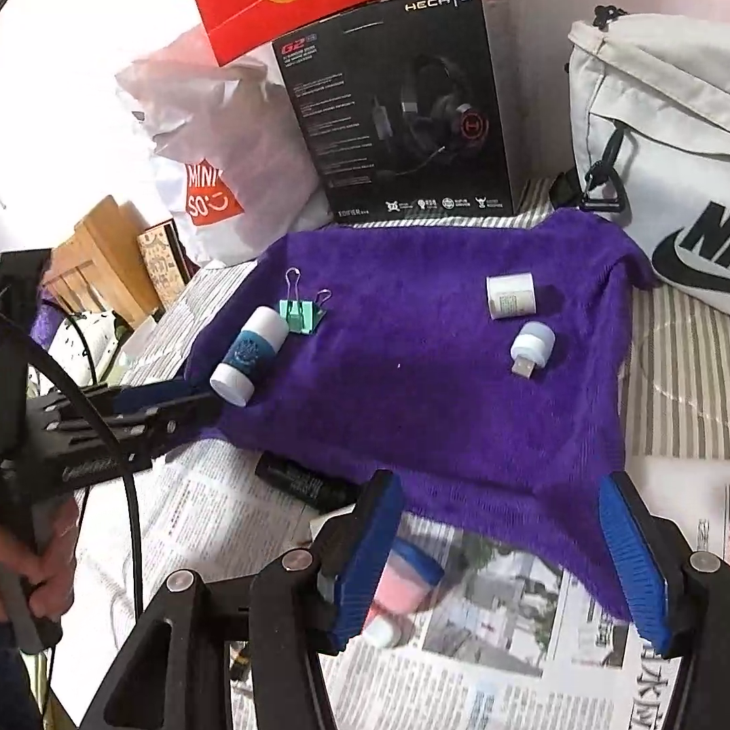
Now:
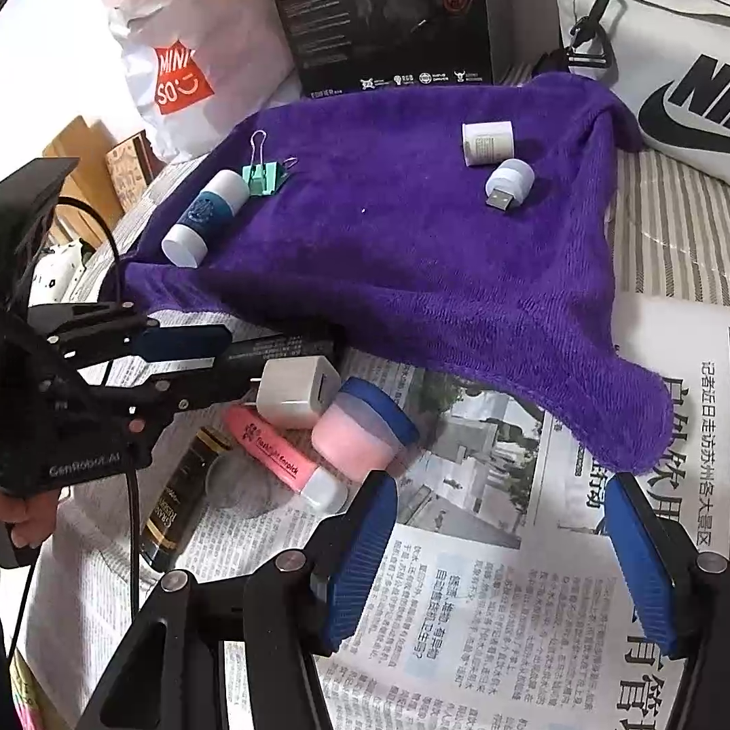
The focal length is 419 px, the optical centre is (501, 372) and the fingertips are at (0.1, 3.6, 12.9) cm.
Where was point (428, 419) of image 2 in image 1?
[468, 575]
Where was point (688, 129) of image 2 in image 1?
[698, 272]
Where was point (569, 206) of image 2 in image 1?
[586, 367]
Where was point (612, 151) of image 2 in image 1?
[627, 304]
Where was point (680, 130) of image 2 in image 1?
[690, 272]
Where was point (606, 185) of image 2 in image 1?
[621, 343]
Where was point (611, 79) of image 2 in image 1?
[625, 221]
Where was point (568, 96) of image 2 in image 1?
[584, 239]
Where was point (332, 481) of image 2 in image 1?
[388, 624]
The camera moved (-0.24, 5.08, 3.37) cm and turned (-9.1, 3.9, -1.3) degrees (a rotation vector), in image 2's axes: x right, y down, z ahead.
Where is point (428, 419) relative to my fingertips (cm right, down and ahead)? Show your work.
Match in image 1: (468, 575)
Lens distortion: too large to triangulate
Estimated depth ≈ 17.2 cm
Right of the camera = (x − centre x) × depth ÷ focal length = (428 − 501) × 17.2 ÷ 419 = -3.0 cm
Down from the camera = (y − centre y) × depth ÷ focal length = (419 − 372) × 17.2 ÷ 419 = 1.9 cm
Offset = (right, down, depth) − fingertips = (-3.0, 1.9, 17.2) − (0.1, 3.6, 12.9) = (-3.1, -1.7, 4.3) cm
Between the fingers? no
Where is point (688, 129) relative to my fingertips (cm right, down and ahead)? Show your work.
Match in image 1: (698, 272)
Lens distortion: too large to triangulate
Estimated depth ≈ 21.4 cm
Right of the camera ≈ 11.9 cm
Down from the camera ≈ -15.5 cm
Offset = (right, down, depth) − fingertips = (11.9, -15.5, 21.4) − (0.1, 3.6, 12.9) = (11.8, -19.1, 8.5) cm
Between the fingers? no
